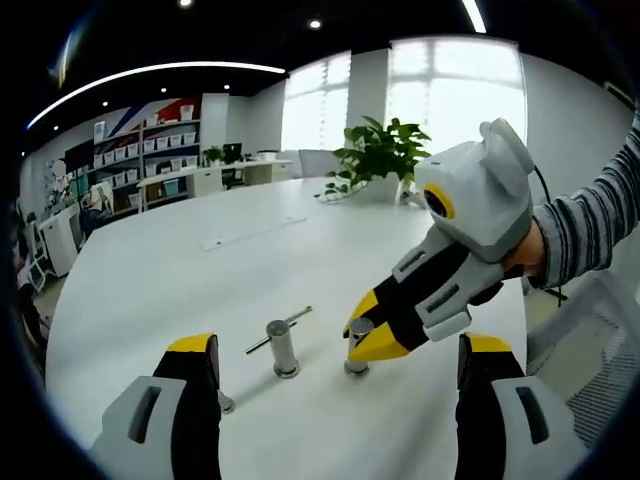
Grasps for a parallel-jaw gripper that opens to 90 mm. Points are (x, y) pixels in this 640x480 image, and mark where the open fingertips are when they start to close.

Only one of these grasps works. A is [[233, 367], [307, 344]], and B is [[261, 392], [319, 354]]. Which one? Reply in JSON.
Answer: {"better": "A", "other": "slips"}

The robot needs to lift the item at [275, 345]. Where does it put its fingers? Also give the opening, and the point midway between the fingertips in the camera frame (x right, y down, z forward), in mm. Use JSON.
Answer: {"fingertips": [[242, 369], [295, 334]], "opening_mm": 63, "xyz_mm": [-56, 96, 168]}

